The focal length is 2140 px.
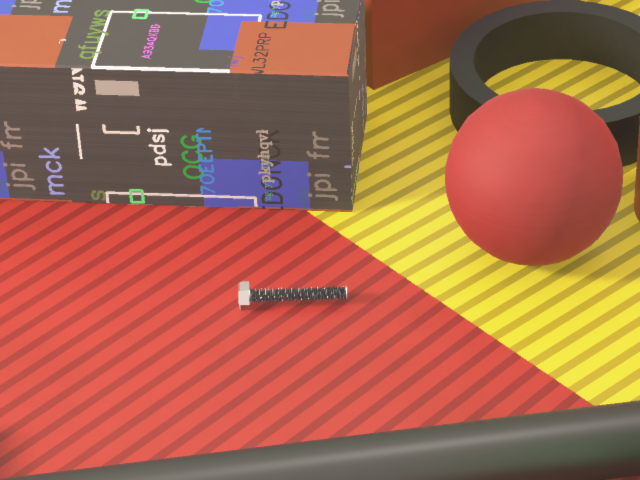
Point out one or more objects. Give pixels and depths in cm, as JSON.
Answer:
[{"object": "bolt", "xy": [287, 294], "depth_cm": 79.8}]

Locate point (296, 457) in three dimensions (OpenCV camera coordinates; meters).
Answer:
(-0.008, 0.071, 0.699)

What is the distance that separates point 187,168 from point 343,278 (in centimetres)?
7.9

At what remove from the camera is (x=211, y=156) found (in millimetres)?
836

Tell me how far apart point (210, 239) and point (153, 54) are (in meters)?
0.075

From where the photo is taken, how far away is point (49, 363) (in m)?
0.780

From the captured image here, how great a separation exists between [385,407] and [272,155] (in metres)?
0.127

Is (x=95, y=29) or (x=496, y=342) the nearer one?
(x=496, y=342)

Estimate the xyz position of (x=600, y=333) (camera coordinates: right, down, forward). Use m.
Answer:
(0.103, 0.034, 0.783)

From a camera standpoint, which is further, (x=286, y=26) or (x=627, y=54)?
(x=627, y=54)

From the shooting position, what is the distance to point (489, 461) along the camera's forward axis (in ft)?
2.301

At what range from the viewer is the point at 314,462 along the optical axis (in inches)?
27.47

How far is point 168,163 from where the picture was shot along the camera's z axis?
2.755 feet

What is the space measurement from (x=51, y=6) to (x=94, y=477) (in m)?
0.234

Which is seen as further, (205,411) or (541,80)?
(541,80)

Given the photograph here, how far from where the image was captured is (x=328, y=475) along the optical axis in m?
0.696

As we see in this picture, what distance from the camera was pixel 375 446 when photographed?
27.62 inches

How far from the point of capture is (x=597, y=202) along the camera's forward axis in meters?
0.780
